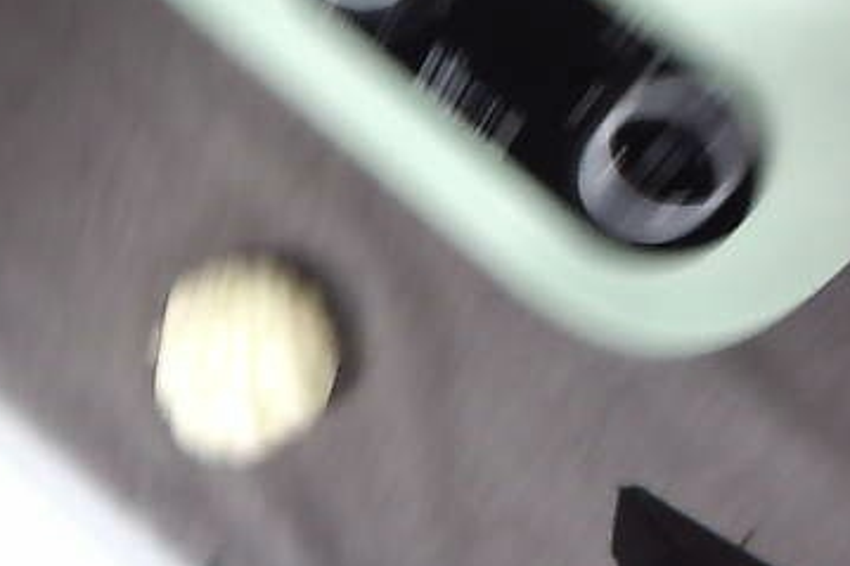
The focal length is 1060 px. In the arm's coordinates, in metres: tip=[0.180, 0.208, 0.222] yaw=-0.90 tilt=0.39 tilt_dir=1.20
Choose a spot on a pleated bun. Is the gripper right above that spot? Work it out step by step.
Pleated bun: at (245, 358)
Spot straight below the gripper: (416, 346)
Error right in the image ≈ -0.046 m
Error up in the image ≈ -0.002 m
Image right, in the arm's axes = (cos(yaw), sin(yaw)) = (cos(-0.90), sin(-0.90)) = (0.622, -0.783)
Image up, in the arm's axes = (-sin(yaw), cos(yaw)) = (0.783, 0.622)
Move = error right × image right + error up × image up = -0.046 × (0.622, -0.783) + (-0.002) × (0.783, 0.622) = (-0.030, 0.035) m
New position = tip + move = (0.180, 0.208) + (-0.030, 0.035) = (0.150, 0.243) m
Distance to move = √((-0.030)² + 0.035²) = 0.046 m
Lined up (within 0.02 m)? 0.046 ≥ 0.02, so no
